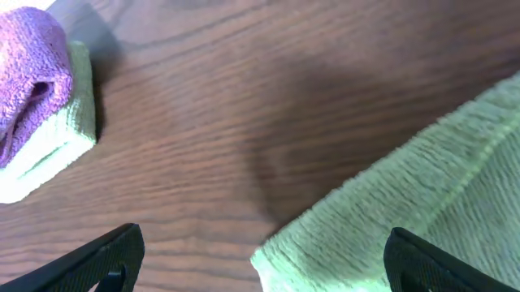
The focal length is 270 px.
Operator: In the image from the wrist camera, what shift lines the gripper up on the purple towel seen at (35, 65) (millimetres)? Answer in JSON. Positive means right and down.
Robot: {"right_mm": -153, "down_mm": -44}
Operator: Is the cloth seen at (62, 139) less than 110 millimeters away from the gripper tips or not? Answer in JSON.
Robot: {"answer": false}
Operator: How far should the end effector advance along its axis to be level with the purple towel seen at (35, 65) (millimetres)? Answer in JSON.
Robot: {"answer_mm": 112}
